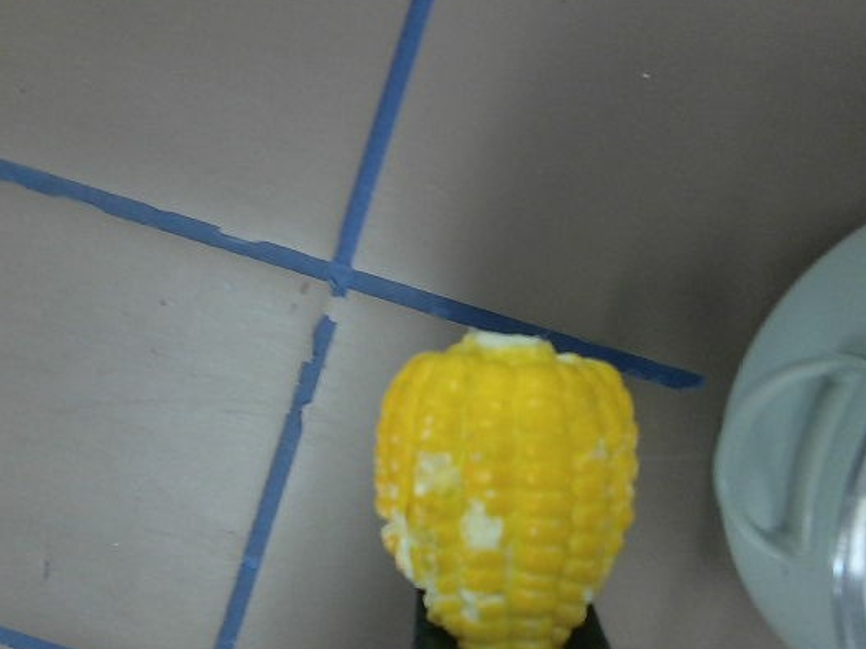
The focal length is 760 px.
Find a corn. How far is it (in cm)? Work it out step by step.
Position in the image: (505, 436)
Endpoints: (384, 531), (622, 542)
Size in the image = √((622 − 384)² + (542 − 531)²) = 238 px
True size ≈ 4.2 cm
Depth = focal length × true size ÷ size in the image = 760 × 4.2 ÷ 238 = 13.4 cm
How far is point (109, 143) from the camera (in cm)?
36.7
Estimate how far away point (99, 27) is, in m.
0.360
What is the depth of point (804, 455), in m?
0.260
